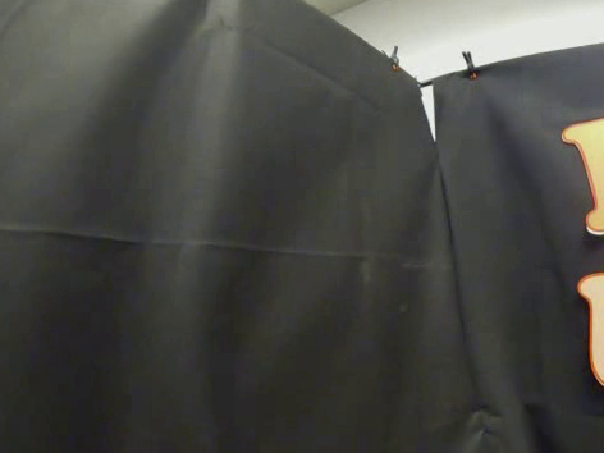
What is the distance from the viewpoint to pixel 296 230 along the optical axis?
0.60 meters

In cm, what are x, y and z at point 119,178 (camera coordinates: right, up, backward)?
(-20.5, 6.5, -42.3)

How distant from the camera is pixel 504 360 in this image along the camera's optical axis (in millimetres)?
742

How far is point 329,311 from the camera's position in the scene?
1.954ft

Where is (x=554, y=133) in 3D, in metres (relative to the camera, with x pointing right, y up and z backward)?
(0.563, 0.271, -0.802)

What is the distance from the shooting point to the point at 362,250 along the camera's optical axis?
27.05 inches

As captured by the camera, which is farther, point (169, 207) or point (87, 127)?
point (169, 207)

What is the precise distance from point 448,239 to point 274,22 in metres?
0.65

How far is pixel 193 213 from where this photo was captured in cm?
48.5

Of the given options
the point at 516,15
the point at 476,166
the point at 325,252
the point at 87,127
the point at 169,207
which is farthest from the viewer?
the point at 516,15

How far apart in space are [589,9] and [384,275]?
3.810ft

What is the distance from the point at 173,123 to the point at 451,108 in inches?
32.38

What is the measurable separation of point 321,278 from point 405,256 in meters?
0.23

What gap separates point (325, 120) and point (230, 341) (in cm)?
45.0

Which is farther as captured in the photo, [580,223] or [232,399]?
[580,223]

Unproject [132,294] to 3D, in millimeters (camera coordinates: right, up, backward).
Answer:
(-184, -73, -406)

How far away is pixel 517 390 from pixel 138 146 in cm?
85.3

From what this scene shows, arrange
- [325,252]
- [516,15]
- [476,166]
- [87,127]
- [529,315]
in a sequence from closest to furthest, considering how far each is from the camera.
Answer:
1. [87,127]
2. [325,252]
3. [529,315]
4. [476,166]
5. [516,15]

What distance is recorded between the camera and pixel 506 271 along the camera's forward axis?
81.1 cm

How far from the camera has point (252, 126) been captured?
0.58 meters

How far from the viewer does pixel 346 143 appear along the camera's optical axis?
2.428ft

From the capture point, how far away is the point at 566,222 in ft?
2.42
